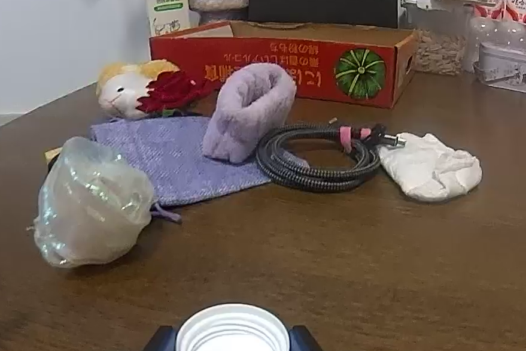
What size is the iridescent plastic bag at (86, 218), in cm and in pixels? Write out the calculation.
Real span ≈ 6.5 cm
Edges: (60, 267), (121, 156)
Apparent span = √((121 - 60)² + (267 - 156)²) = 127 px
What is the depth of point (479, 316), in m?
0.181
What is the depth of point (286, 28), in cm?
67.8
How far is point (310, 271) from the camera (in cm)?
22.0
